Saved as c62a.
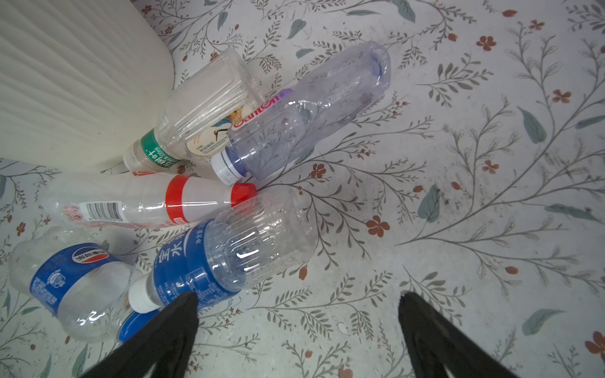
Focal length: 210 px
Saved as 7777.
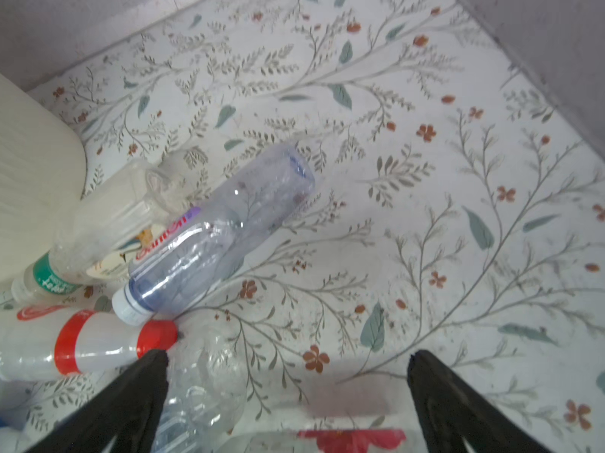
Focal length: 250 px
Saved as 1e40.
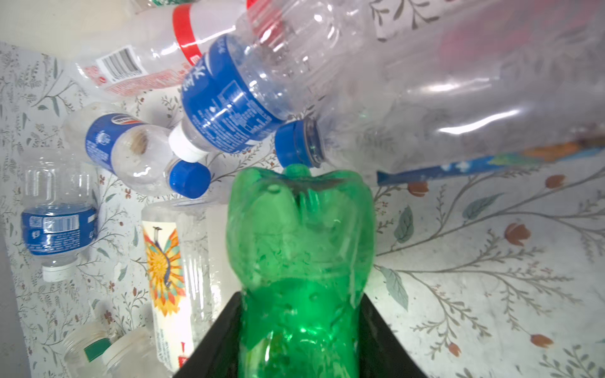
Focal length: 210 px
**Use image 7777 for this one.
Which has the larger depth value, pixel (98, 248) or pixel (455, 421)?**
pixel (98, 248)

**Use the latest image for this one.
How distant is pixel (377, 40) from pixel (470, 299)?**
~17.0 cm

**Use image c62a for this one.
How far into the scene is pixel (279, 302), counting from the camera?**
~19.5 cm

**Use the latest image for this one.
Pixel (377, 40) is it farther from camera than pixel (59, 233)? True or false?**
false

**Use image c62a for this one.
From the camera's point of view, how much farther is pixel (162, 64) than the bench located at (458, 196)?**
~9.1 cm

